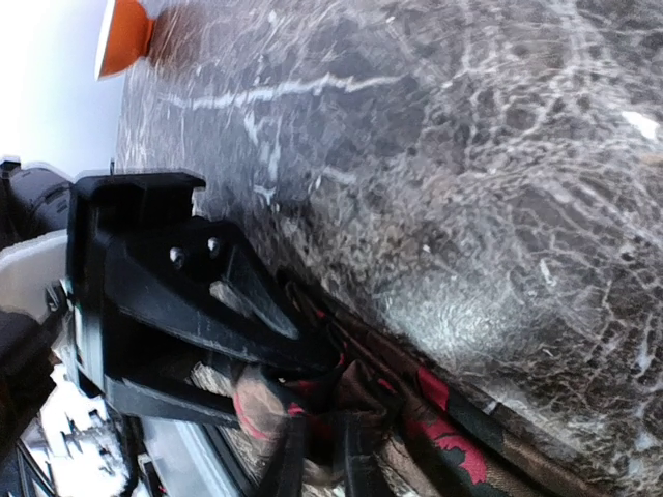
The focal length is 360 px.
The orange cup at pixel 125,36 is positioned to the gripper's left.
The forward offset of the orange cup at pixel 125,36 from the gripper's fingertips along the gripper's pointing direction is 309 millimeters.
